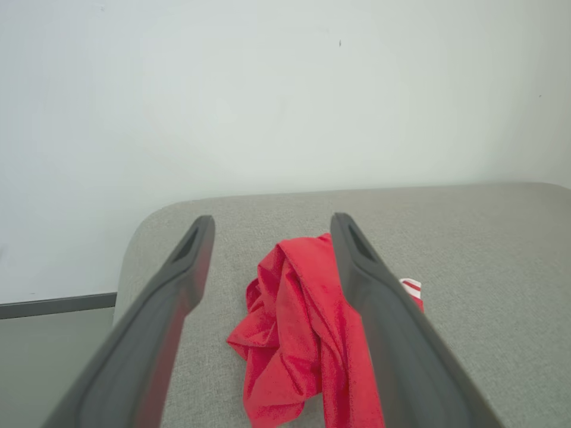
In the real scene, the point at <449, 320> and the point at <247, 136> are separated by 39.6 cm, point to point.
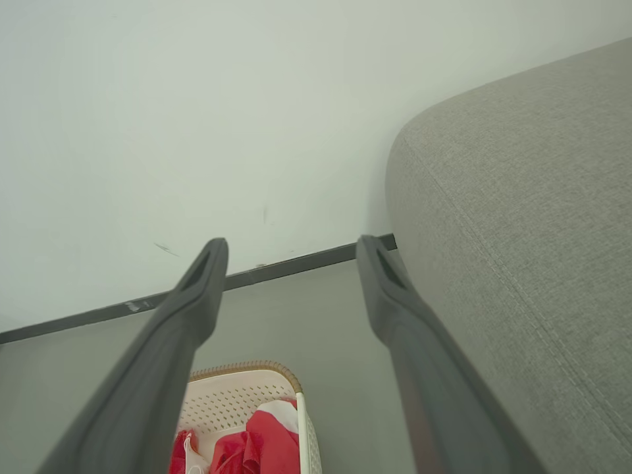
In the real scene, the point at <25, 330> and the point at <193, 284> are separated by 120.7 cm, point to point.
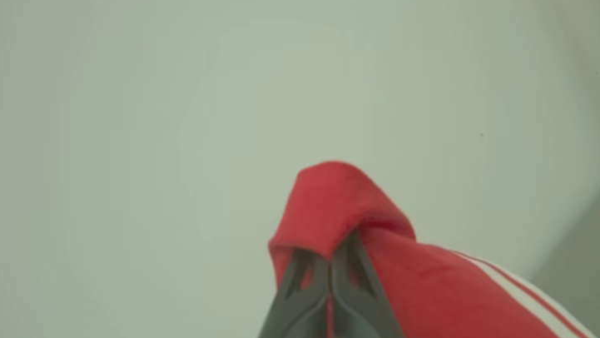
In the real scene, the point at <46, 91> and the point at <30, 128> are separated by 4.6 cm, point to point.
